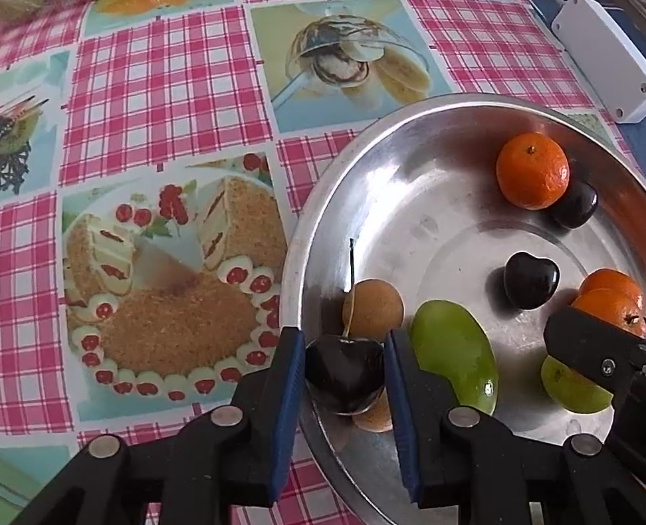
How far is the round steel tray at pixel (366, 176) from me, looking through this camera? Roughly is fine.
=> about 18 cm
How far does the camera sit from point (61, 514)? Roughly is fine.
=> about 5 cm
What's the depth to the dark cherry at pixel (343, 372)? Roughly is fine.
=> about 12 cm
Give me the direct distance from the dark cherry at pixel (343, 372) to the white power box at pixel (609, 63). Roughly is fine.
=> about 31 cm
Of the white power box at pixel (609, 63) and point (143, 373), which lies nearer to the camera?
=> point (143, 373)
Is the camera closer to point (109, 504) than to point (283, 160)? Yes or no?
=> yes
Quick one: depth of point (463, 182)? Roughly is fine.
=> about 21 cm
